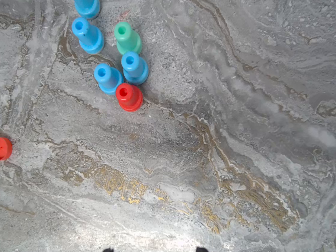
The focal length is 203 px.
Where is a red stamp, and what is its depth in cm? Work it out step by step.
Position in the image: (130, 97)
Endpoints: (120, 84), (138, 109)
Size in pixels = sqrt((138 - 120)^2 + (109 - 84)^2) = 31 px
Real size: about 3.1 cm
Distance from the camera = focal length * real size / size in pixels = 203 * 3.1 / 31 = 20.3 cm
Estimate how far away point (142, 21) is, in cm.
22.4
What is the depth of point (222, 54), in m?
0.215
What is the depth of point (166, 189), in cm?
22.1
